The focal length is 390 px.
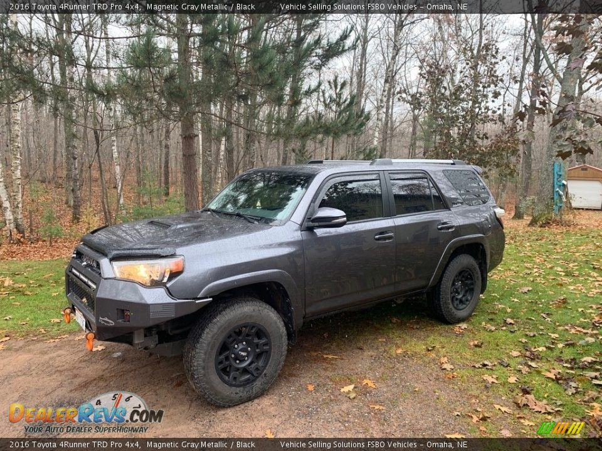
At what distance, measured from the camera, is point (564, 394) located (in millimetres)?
3338

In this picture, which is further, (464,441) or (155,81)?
(155,81)

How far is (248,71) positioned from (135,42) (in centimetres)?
194

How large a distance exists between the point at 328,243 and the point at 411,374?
1.49 metres

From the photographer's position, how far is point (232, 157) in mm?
13945

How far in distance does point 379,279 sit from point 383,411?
4.25 ft

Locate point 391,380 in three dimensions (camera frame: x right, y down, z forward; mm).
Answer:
(841, 1441, 3580)

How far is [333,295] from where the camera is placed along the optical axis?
3.70 metres

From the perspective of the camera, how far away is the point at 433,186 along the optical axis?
471cm

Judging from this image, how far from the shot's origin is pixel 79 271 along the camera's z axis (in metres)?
3.35

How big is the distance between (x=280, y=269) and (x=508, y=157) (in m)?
15.6

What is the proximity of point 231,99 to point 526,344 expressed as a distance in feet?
20.5

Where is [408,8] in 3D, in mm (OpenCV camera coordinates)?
(4289, -8665, 15375)

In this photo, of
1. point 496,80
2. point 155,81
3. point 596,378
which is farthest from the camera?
point 496,80

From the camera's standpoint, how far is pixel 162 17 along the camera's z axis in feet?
21.4

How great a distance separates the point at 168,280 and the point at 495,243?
14.0 feet

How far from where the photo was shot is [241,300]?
320 cm

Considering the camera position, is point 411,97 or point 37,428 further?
point 411,97

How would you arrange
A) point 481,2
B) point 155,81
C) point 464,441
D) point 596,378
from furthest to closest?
point 481,2, point 155,81, point 596,378, point 464,441

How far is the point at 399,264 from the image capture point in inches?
163

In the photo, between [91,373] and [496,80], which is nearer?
[91,373]

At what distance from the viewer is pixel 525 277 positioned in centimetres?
684

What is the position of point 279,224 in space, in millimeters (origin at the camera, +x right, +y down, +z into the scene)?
(-188, -8, 3449)
